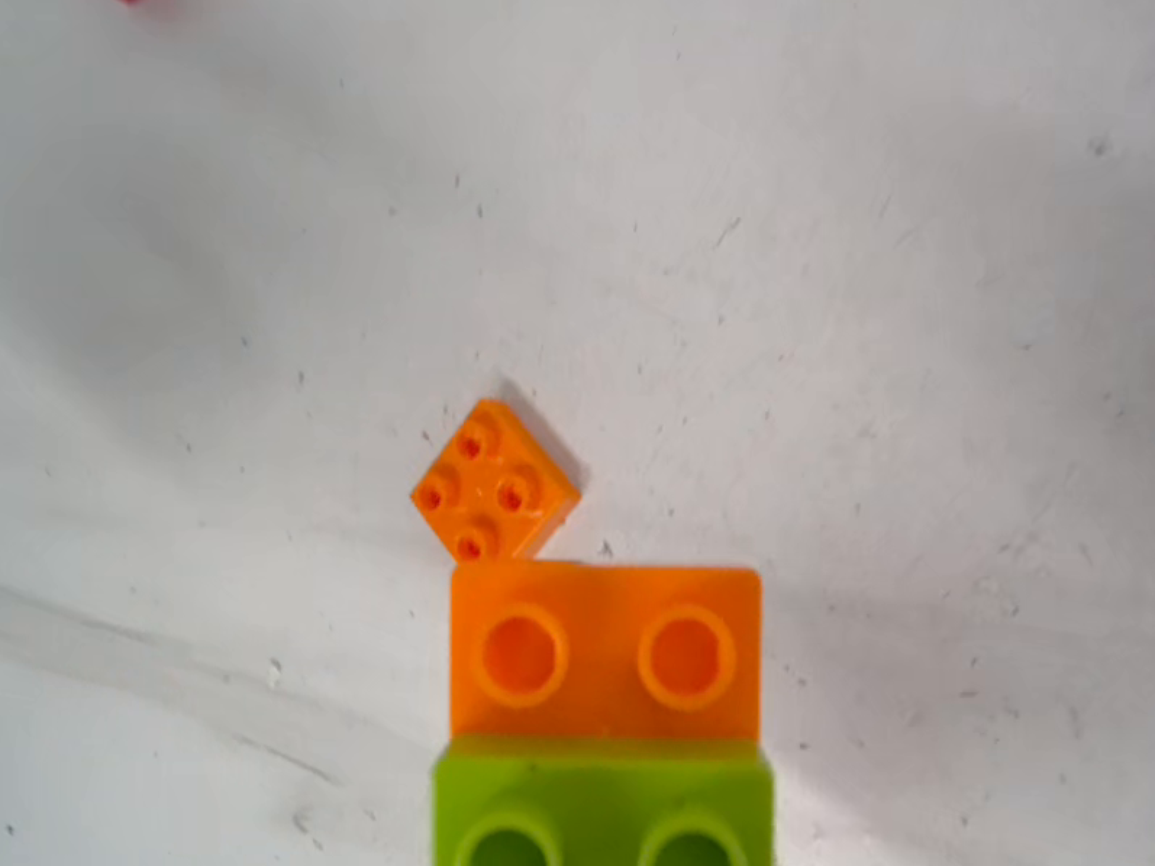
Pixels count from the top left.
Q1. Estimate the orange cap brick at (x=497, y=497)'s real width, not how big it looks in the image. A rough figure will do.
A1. Roughly 3 cm.

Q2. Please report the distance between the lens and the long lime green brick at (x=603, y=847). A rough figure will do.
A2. About 8 cm.

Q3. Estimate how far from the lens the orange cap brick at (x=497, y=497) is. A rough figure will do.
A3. About 22 cm from the camera.

